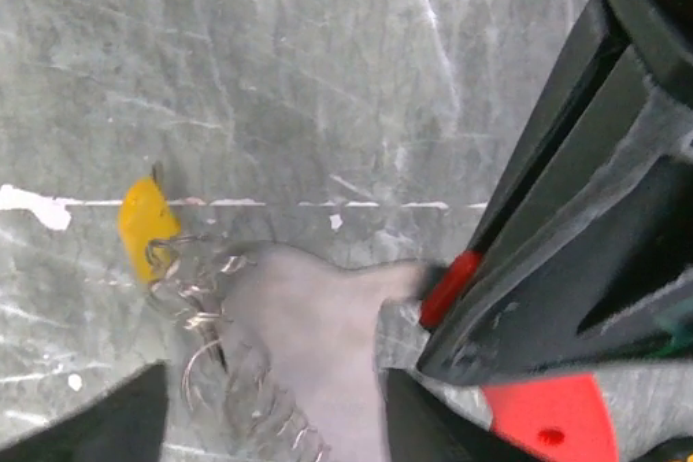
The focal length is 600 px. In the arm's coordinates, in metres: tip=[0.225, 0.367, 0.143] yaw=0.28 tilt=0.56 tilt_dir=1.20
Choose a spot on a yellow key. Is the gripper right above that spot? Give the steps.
Yellow key: at (148, 229)
Spot straight below the gripper: (265, 357)
Error right in the image ≈ -0.014 m
Error up in the image ≈ 0.001 m
Image right, in the arm's axes = (cos(yaw), sin(yaw)) = (cos(0.28), sin(0.28)) = (0.961, 0.276)
Image up, in the arm's axes = (-sin(yaw), cos(yaw)) = (-0.276, 0.961)
Move = error right × image right + error up × image up = -0.014 × (0.961, 0.276) + 0.001 × (-0.276, 0.961) = (-0.014, -0.003) m
Target = tip + move = (0.225, 0.367) + (-0.014, -0.003) = (0.211, 0.364) m
Length of the move = √((-0.014)² + (-0.003)²) = 0.014 m
Lined up (within 0.02 m)? 0.014 < 0.02, so yes
